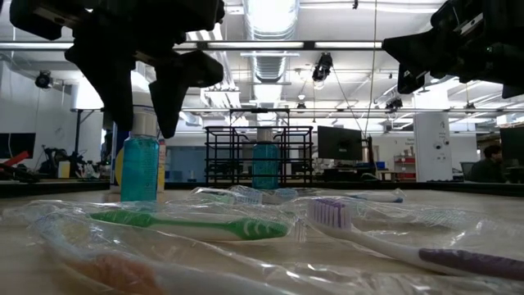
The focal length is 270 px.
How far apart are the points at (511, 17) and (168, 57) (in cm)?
46.9
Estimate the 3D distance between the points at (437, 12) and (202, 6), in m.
0.384
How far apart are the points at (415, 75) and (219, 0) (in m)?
0.321
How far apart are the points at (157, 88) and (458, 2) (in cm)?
42.9
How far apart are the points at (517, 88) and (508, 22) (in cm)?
9.4
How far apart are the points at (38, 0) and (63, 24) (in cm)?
3.8
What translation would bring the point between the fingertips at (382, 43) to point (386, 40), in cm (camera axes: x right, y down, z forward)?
0.2, -0.1, -0.5
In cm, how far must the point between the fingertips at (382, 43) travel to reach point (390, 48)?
1.4
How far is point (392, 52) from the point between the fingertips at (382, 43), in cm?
2.0
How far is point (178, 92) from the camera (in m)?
0.266
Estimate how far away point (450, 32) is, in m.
0.358
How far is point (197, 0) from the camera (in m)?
0.223
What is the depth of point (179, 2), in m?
0.226
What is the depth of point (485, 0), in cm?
30.3
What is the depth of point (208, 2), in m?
0.235
